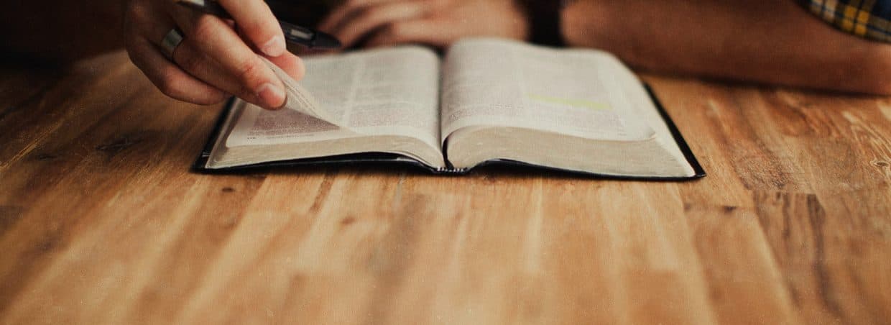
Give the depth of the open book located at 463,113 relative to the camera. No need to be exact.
61 cm.
